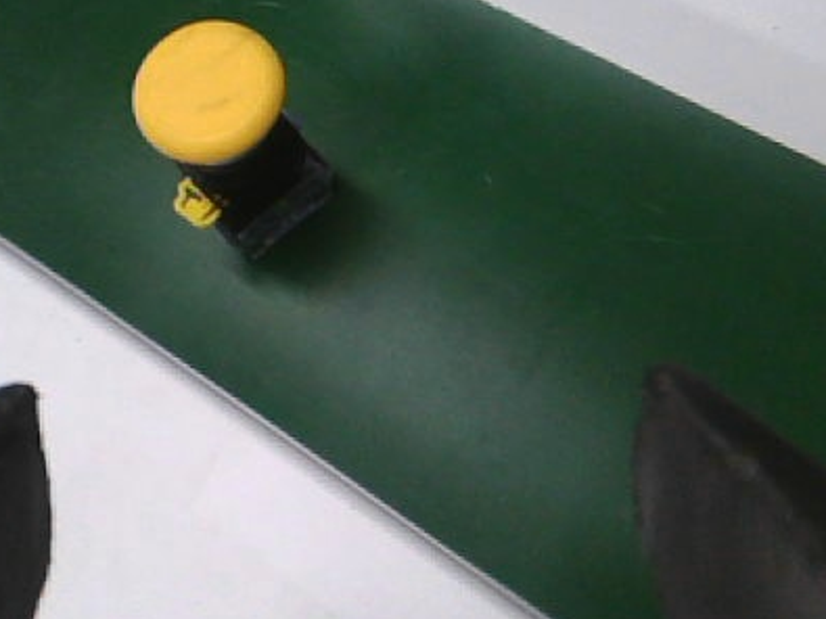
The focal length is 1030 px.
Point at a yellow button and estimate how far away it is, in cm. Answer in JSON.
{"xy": [208, 93], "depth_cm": 25.2}
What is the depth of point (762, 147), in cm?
29.9
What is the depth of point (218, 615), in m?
0.338
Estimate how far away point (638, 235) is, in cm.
29.5
